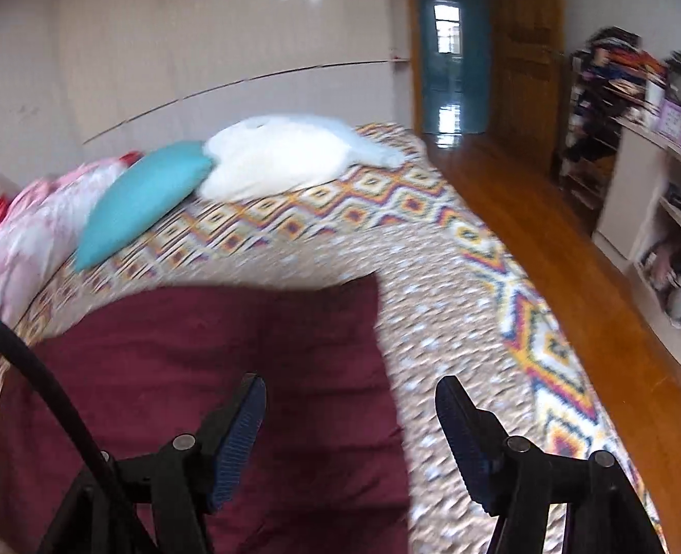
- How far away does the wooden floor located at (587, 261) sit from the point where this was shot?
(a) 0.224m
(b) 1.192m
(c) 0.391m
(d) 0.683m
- b
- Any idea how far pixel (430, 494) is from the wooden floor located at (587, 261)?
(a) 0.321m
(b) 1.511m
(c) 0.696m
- b
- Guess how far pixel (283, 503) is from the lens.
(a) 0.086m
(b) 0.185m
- b
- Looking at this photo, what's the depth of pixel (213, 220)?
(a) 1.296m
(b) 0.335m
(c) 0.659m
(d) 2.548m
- c
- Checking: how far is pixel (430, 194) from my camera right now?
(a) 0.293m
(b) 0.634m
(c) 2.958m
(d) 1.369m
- b
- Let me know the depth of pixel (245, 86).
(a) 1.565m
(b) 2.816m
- a
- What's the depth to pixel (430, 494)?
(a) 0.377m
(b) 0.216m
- b
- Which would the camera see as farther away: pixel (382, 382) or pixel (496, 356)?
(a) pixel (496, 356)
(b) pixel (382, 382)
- a
